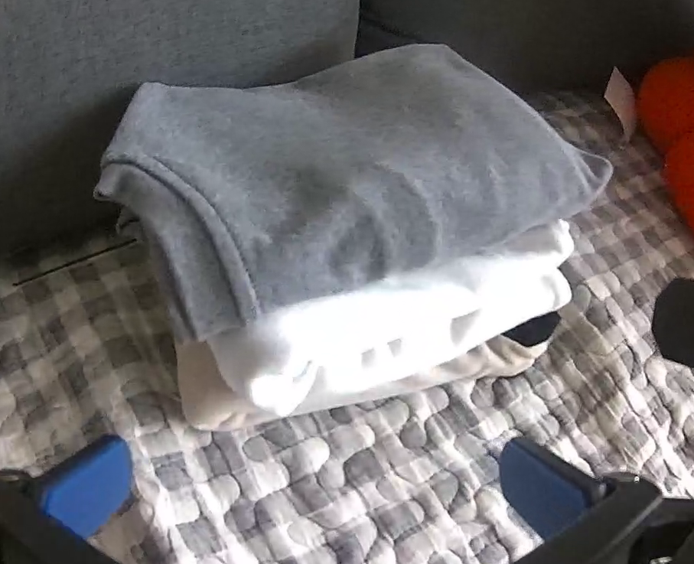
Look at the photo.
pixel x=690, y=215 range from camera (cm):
42.7
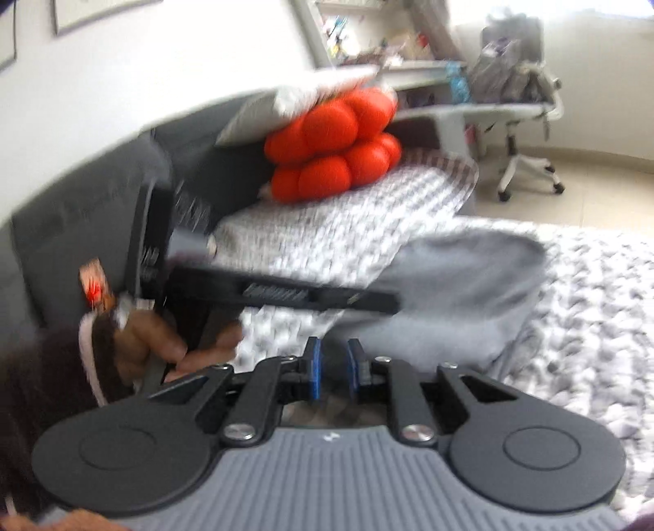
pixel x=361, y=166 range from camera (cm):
69.2
